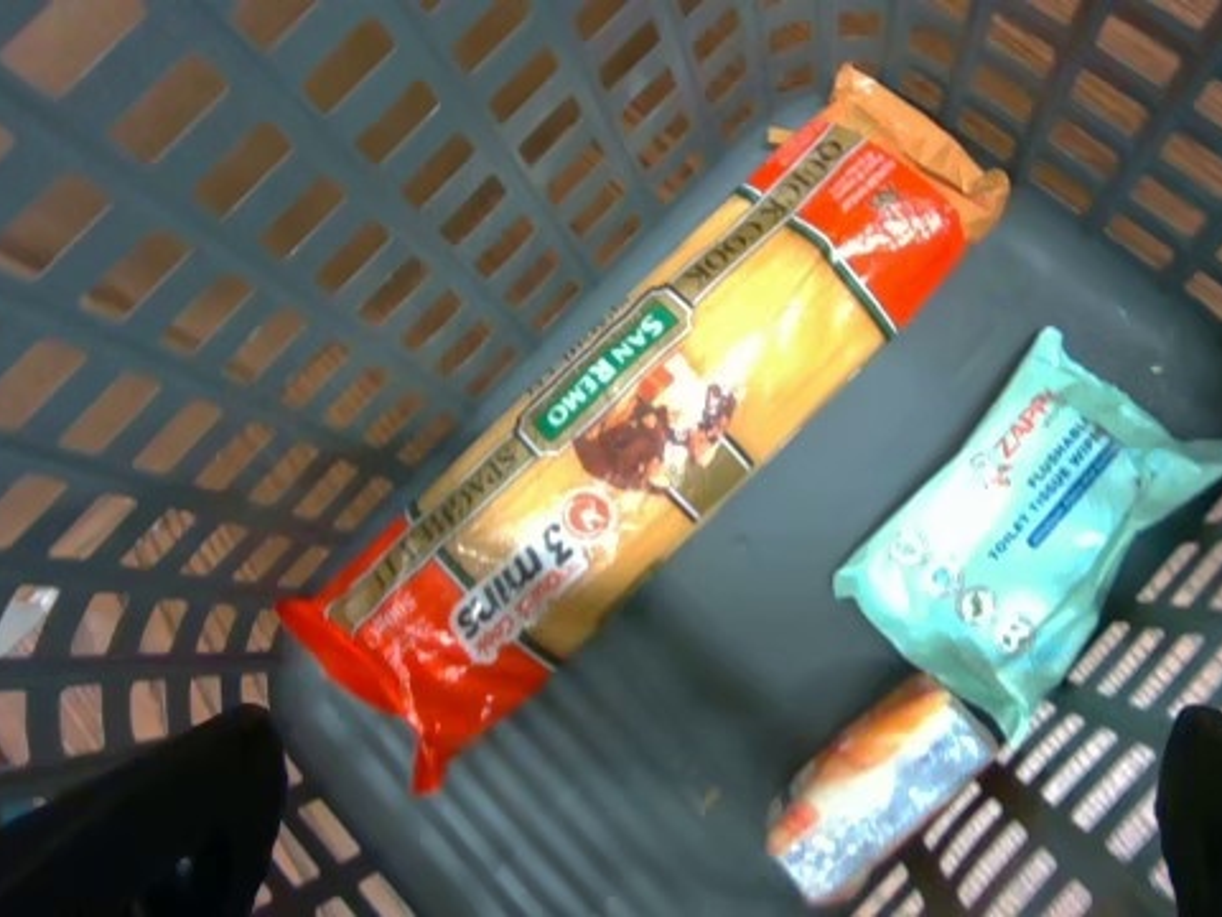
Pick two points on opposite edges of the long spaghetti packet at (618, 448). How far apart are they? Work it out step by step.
Real size ≈ 30.6 cm
Edges: (359, 695), (946, 137)
Size in pixels = sqrt((946 - 359)^2 + (695 - 137)^2) = 810 px
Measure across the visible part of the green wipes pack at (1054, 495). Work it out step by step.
Real size ≈ 12.7 cm
Edges: (920, 667), (1130, 398)
Size in pixels = sqrt((1130 - 920)^2 + (667 - 398)^2) = 341 px
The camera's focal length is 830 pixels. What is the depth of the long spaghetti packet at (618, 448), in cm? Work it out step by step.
Distance from the camera = focal length * real size / size in pixels = 830 * 30.6 / 810 = 31.4 cm
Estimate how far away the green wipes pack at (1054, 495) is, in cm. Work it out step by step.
Distance from the camera = focal length * real size / size in pixels = 830 * 12.7 / 341 = 30.9 cm
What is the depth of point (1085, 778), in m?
0.221
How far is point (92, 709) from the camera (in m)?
0.253
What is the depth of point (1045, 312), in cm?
33.1
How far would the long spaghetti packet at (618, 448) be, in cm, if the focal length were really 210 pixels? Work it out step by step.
Distance from the camera = focal length * real size / size in pixels = 210 * 30.6 / 810 = 7.9 cm
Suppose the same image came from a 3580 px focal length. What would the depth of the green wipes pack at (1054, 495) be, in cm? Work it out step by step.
Distance from the camera = focal length * real size / size in pixels = 3580 * 12.7 / 341 = 133.3 cm
